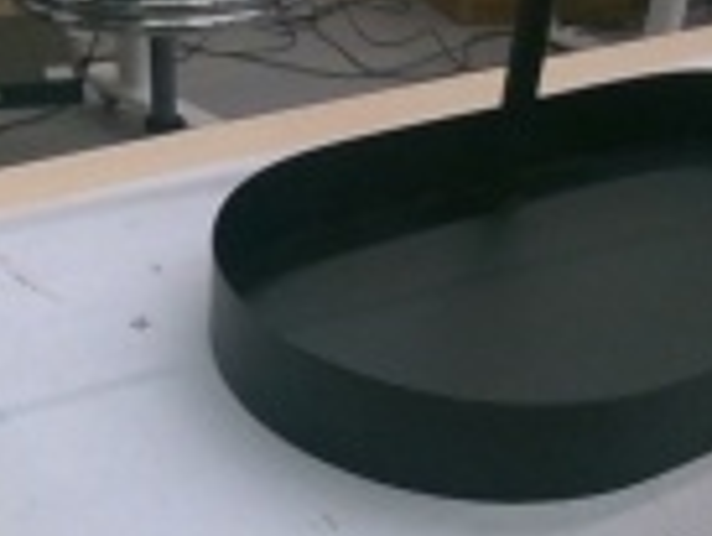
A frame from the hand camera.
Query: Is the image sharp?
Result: No, it looks soft and blurry, with little fine detail.
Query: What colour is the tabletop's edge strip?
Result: Light tan or beige
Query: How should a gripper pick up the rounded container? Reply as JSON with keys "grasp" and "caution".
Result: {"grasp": "pinch the thin raised rim, or the upright post if it proves firmly attached", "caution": "keep it level and lift slowly so it doesn't tip"}
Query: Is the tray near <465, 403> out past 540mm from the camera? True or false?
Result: False
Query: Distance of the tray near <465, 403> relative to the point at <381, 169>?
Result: Roughly 145mm
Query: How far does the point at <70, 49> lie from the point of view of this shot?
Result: Roughly 2280mm
